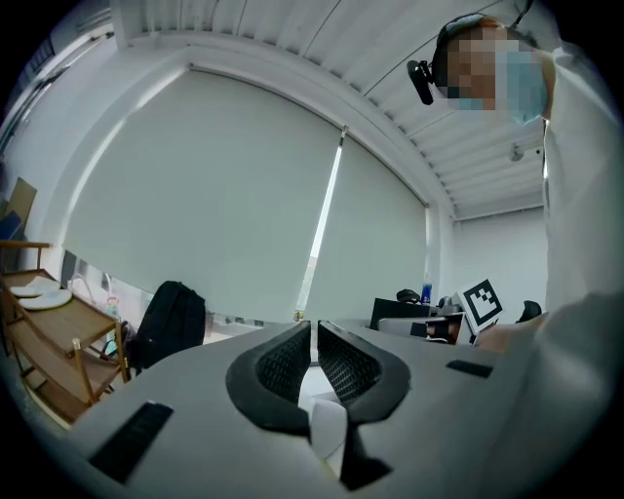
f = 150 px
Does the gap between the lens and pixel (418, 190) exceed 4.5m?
Nope.

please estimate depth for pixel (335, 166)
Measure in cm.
116.0cm.

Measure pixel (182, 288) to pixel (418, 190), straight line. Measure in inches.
107.5in.

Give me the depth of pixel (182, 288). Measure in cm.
56.5cm.

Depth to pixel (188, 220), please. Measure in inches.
25.6in.

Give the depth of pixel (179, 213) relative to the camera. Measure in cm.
62.5cm.

